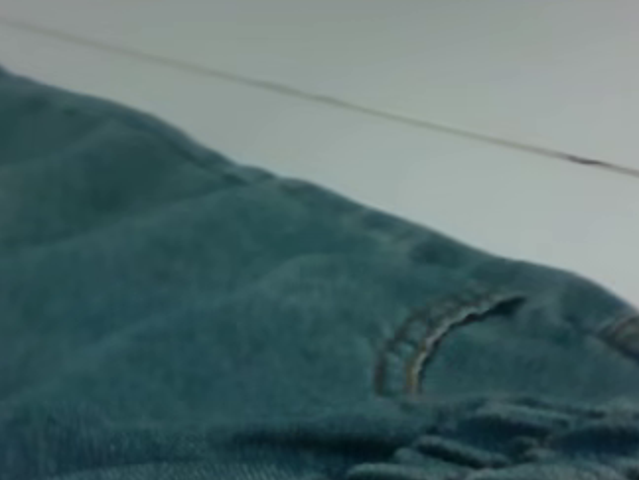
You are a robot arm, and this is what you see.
What's the depth of the shorts @ (101,305) in this frame?
Approximately 32.5 centimetres
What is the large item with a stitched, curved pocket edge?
It is a denim garment, such as a pair of jeans or shorts.
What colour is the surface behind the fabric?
Light grey
What depth would a depth sensor at the camera report for the point at (584,257)?
Approximately 37.4 centimetres
Which is closer to where the photo was taken from, the point at (551,20) or the point at (600,398)?
The point at (600,398)
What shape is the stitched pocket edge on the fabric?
A curved arc
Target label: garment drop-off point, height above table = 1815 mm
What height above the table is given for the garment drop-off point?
The given height above the table is 1815 mm.
